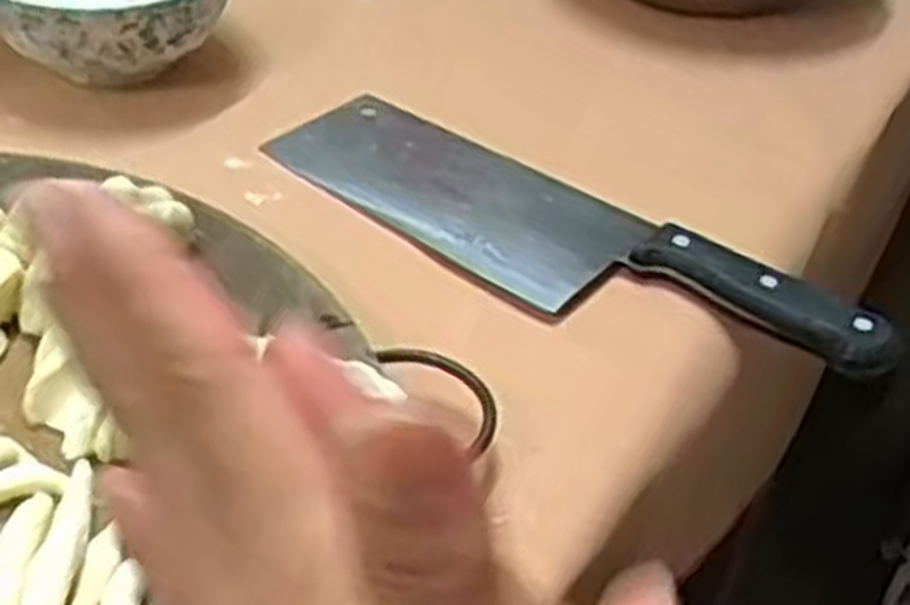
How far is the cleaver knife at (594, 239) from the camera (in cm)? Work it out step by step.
Opposite edges: (285, 133), (863, 378)
Physical size parallel to the image plane ≈ 27.8 cm
Size in the image = √((863 − 285)² + (378 − 133)²) = 628 px
Focal length ≈ 1190 px
Depth = focal length × physical size ÷ size in the image = 1190 × 27.8 ÷ 628 = 52.7 cm
